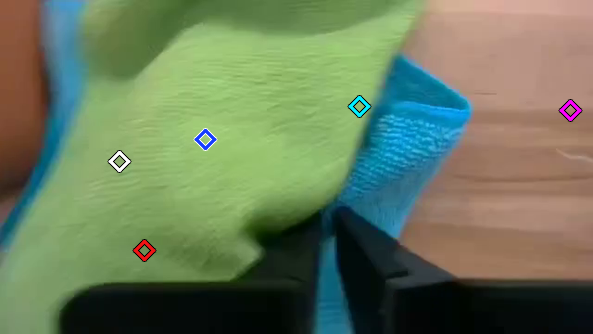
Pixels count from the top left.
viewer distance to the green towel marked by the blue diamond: 9.2 cm
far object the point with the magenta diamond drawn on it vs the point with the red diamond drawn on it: the point with the magenta diamond drawn on it
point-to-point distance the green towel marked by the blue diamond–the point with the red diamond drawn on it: 3.8 cm
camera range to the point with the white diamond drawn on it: 8.9 cm
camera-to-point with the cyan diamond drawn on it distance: 10.6 cm
